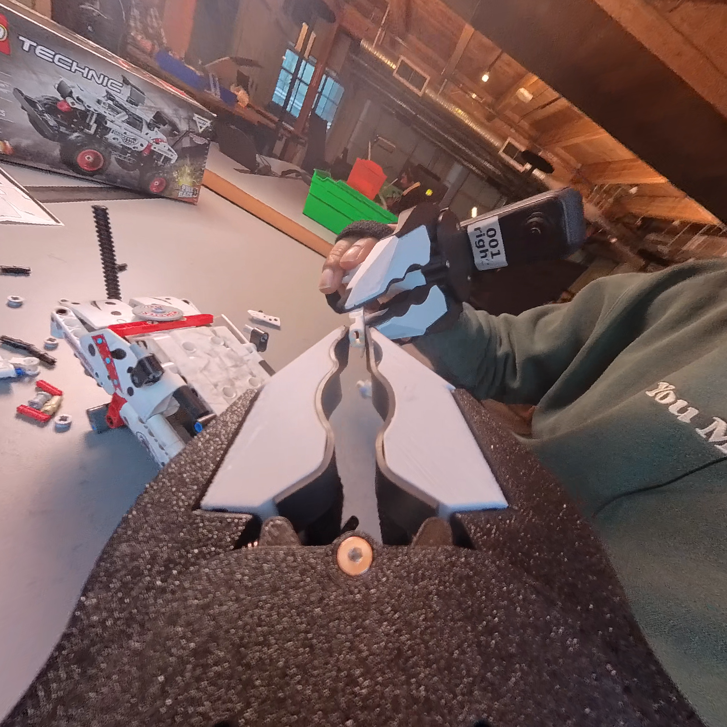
Q1. Under 200 inches from the camera, the spot at (612,6)? Answer yes or no.
A1. Yes.

Q2. Guess how far the dark green sleeve located at (558,354) is from the lens.
A2. It's 15.6 inches away.

Q3. Distance of the spot at (722,706) from the lens?
A3. Estimated at 6.1 inches.

Q4. What is the true 3D distance from the spot at (722,706) to the dark green sleeve located at (558,354)?
A4. Best guess: 12.3 inches.

Q5. Using depth, how far is the spot at (83,553) from the spot at (199,45)?
A5. It comes to 178.7 inches.

Q6. Is it the spot at (310,578) or the spot at (83,553) that's closer to the camera?
A6. It's the spot at (310,578).

Q7. Distance of the spot at (174,91) from camera < 10 inches? Answer yes or no.
A7. No.

Q8. Check which of the spot at (267,51) and the spot at (199,45) is farther from the camera.
A8. The more distant is the spot at (267,51).

